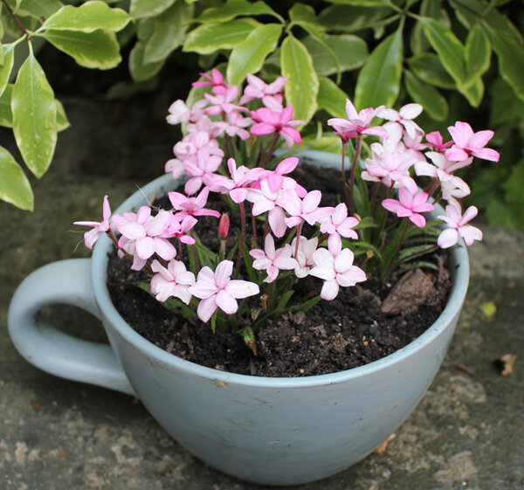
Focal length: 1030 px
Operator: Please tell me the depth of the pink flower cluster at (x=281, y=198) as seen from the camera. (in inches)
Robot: 16.4
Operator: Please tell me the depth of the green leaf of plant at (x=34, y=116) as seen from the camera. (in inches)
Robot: 19.4
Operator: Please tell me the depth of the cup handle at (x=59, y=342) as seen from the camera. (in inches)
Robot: 21.3
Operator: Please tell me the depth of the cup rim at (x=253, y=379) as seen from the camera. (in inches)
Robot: 17.0
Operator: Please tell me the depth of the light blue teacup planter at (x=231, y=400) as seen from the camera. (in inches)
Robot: 17.3
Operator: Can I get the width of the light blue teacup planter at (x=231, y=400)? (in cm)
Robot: 18.3
